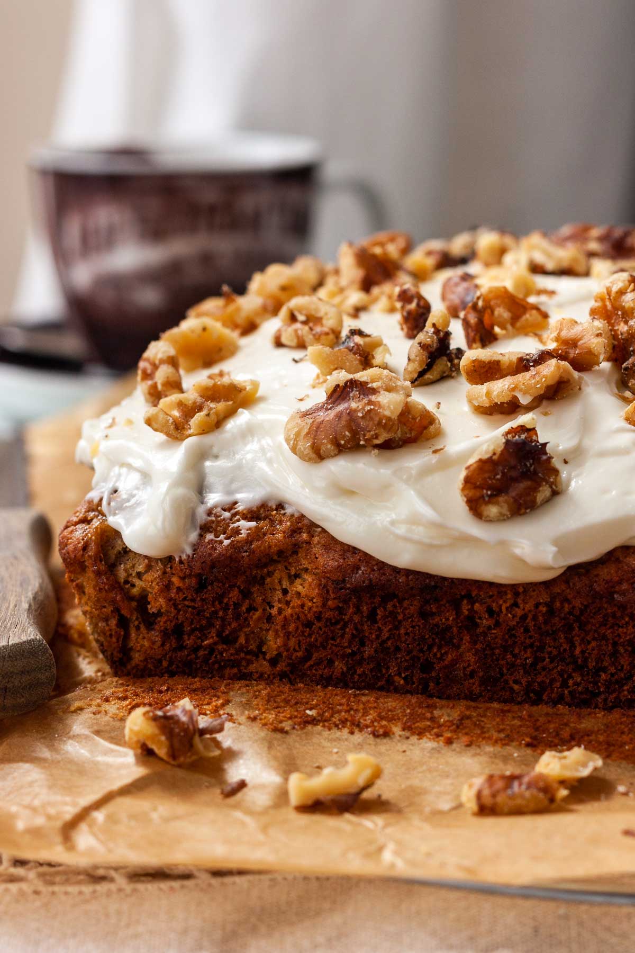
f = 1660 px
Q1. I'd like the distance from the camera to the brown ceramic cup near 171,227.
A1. 53 centimetres.

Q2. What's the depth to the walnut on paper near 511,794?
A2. 28 centimetres.

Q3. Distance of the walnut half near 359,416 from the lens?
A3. 30 centimetres.

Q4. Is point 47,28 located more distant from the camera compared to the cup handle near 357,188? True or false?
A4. True.

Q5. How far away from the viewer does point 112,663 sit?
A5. 33 centimetres.

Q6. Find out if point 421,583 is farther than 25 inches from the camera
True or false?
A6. False.

